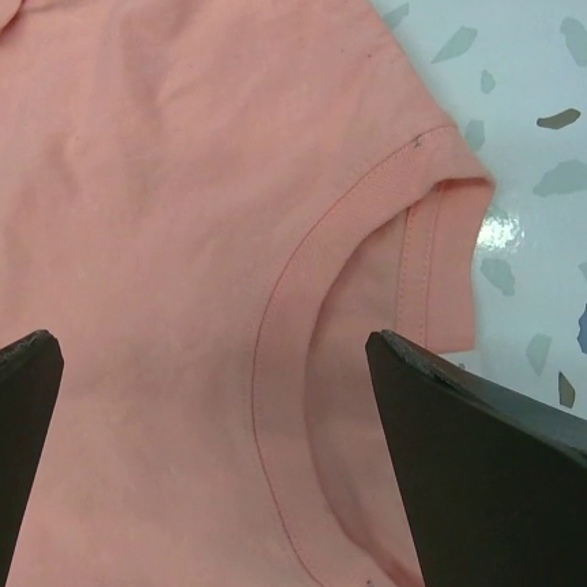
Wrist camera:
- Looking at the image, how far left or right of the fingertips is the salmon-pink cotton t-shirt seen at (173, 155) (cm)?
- That's 1.7 cm left.
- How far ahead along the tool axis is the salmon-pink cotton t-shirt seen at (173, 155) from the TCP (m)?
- Looks like 0.100 m.
